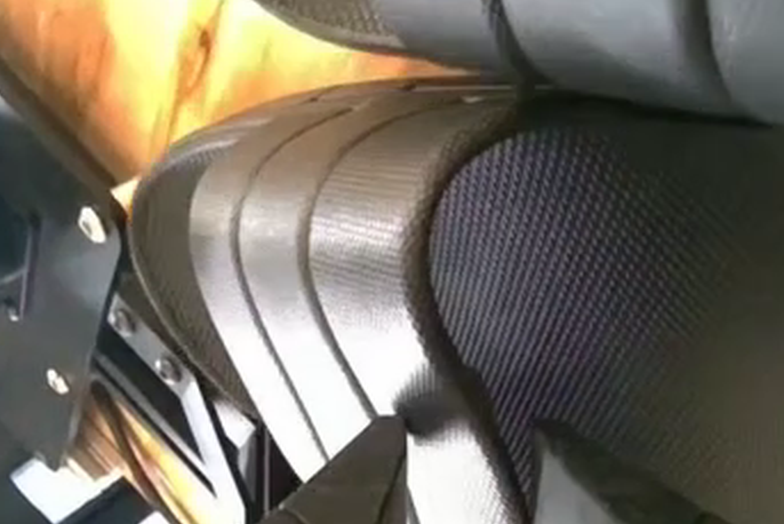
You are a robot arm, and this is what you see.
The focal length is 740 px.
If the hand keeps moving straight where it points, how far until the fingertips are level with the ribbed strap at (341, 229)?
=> 10mm
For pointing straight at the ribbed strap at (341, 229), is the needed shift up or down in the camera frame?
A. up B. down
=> A.
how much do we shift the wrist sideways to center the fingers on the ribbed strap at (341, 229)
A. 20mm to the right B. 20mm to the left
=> B.
